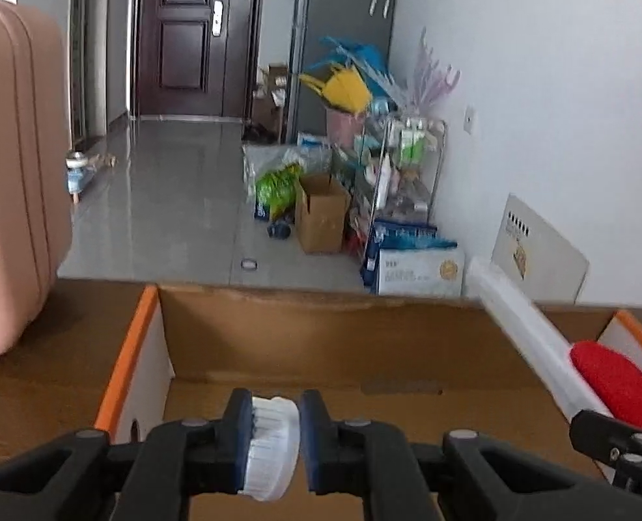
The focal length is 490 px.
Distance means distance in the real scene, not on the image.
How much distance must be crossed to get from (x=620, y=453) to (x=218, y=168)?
3205 millimetres

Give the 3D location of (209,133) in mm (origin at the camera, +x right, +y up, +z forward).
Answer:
(-923, 1074, 3927)

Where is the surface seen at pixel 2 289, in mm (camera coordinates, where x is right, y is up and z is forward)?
(-189, -16, 246)

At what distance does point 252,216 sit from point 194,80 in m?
2.316

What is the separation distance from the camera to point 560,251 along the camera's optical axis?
1104mm

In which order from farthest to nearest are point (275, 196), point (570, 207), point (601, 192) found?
1. point (275, 196)
2. point (570, 207)
3. point (601, 192)

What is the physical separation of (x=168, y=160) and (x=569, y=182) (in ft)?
8.957

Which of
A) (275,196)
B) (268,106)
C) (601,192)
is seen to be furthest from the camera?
(268,106)

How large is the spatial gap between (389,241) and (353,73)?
1039mm

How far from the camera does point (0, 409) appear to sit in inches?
9.53

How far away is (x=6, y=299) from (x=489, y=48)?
1658 mm

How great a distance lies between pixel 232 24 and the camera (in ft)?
13.098

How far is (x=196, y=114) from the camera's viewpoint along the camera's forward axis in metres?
4.332

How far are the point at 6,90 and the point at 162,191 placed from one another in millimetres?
2635

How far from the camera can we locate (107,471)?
0.266 ft

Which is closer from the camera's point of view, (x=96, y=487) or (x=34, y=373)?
(x=96, y=487)

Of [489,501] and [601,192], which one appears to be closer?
[489,501]

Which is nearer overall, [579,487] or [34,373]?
[579,487]

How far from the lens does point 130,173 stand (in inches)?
114.46

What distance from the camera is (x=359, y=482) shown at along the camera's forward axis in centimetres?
9.0

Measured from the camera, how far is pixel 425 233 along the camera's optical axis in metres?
1.870

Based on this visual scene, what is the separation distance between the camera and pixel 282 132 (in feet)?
10.033

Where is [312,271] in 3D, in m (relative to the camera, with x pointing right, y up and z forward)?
(-0.037, -0.047, 2.081)
